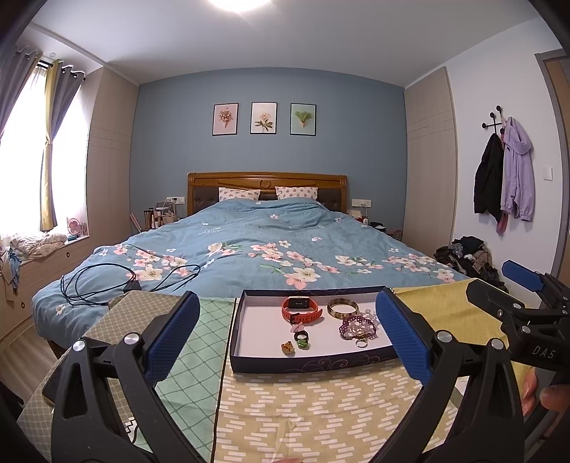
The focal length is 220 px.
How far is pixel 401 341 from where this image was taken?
0.07 meters

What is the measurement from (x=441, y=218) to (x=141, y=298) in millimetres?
2441

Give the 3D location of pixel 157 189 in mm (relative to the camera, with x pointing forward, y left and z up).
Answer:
(2362, 1611, 497)

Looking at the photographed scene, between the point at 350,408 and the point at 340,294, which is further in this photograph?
the point at 340,294

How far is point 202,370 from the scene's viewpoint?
228 mm

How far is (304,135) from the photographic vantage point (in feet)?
7.74

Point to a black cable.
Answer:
(106, 285)

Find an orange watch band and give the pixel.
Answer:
(300, 309)

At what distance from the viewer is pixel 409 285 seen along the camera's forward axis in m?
0.66

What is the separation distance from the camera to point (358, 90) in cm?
226.9

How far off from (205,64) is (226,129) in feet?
3.08

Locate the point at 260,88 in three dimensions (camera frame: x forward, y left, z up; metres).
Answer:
(2.212, 0.324, 1.671)

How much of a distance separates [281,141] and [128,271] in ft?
6.96

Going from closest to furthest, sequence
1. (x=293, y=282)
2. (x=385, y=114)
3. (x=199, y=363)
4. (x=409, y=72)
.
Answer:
(x=199, y=363)
(x=293, y=282)
(x=409, y=72)
(x=385, y=114)

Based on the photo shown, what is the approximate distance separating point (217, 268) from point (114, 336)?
465mm

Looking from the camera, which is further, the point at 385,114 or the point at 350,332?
the point at 385,114

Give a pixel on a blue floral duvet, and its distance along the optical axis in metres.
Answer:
(256, 256), 0.804 metres

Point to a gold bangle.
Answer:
(342, 307)

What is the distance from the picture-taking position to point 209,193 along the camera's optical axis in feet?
7.55

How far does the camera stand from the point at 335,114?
232.6 cm

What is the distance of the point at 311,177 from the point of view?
2.38 meters

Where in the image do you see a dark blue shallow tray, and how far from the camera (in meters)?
[313,362], 0.239 meters
